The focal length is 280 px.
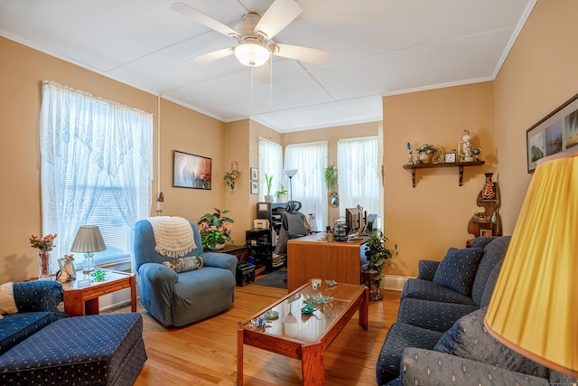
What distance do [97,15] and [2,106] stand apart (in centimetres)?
118

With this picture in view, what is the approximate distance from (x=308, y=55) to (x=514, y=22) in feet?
5.79

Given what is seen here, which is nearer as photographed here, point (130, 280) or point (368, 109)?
point (130, 280)

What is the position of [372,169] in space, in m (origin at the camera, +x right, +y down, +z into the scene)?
(1.54, -0.43, 5.12)

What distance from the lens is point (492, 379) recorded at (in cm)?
97

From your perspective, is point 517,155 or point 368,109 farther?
point 368,109

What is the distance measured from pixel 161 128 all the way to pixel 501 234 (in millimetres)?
4452

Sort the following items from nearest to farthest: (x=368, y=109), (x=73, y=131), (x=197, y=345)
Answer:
(x=197, y=345) < (x=73, y=131) < (x=368, y=109)

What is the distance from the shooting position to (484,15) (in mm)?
2270

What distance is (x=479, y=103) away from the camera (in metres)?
3.45

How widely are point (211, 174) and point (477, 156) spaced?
3.84 m

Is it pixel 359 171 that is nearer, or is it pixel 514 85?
pixel 514 85

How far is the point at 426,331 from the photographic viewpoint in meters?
1.71

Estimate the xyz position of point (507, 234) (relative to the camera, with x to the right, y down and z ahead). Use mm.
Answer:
(2220, 423, 2828)

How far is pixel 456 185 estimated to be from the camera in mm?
3574

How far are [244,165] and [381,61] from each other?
2.76 m

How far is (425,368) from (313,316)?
1.08 metres

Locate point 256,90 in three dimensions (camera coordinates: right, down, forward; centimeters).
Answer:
(-44, -140, 382)

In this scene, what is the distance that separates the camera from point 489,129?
11.2 ft

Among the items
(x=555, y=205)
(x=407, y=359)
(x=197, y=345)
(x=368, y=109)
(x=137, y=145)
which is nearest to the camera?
(x=555, y=205)

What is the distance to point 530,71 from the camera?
223 centimetres

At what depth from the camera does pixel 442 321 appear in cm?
188

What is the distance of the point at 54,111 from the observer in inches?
107
